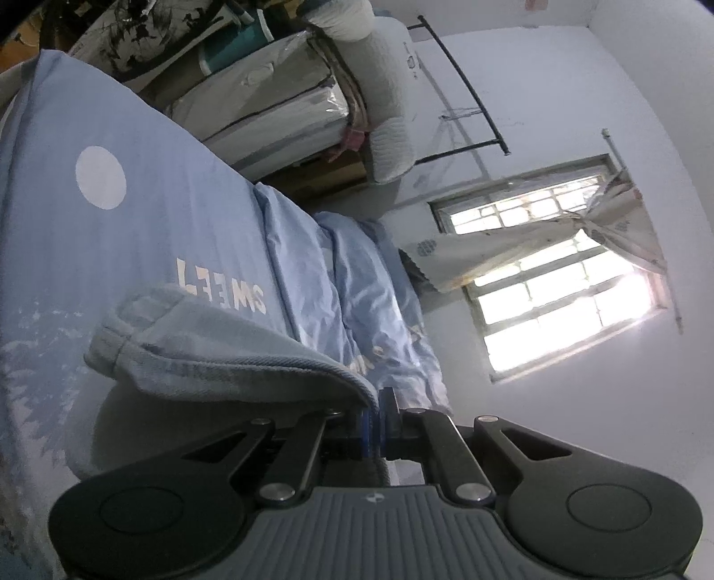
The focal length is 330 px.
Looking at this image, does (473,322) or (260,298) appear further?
(473,322)

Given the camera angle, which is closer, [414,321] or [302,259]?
[302,259]

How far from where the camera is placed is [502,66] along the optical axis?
1.466m

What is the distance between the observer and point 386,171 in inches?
43.13

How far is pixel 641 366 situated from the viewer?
131.2cm

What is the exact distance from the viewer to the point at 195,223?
1.578 feet

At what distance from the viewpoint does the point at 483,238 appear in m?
1.387

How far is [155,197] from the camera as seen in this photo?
1.277 ft

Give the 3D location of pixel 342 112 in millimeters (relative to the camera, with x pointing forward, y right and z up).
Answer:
(936, -96, 655)

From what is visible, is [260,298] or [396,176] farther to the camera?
[396,176]

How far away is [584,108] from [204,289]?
2.142 metres

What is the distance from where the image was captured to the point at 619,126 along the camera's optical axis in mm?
1350

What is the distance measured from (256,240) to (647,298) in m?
1.969

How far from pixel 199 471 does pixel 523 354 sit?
1707 mm

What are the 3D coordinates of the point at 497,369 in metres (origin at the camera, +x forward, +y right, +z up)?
(1.553, 0.623, -0.284)

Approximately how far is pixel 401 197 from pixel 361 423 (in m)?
1.585

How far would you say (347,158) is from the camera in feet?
4.149
